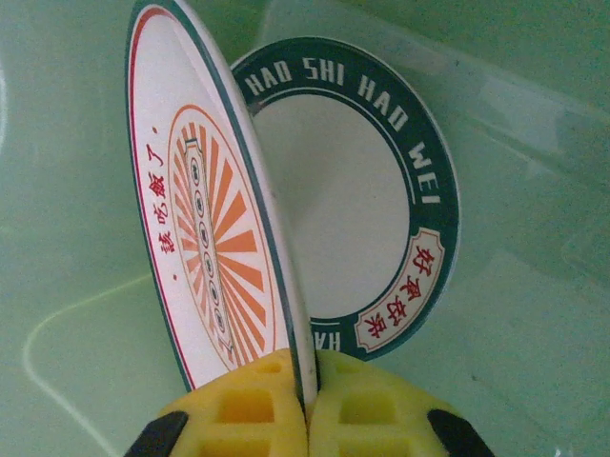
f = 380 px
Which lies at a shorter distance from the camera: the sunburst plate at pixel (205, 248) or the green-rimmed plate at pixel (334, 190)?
sunburst plate

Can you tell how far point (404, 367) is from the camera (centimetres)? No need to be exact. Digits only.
23

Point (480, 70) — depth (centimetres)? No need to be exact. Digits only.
18

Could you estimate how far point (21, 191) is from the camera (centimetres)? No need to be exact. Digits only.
21

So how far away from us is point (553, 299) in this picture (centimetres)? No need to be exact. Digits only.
18

